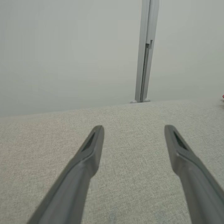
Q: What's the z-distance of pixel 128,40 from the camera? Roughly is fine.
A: 59 cm.
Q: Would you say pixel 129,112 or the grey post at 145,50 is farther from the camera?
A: The grey post at 145,50.
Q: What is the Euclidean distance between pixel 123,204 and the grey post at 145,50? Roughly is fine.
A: 60 cm.
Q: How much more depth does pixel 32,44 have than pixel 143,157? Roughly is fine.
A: 31 cm.
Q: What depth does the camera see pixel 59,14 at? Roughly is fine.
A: 50 cm.
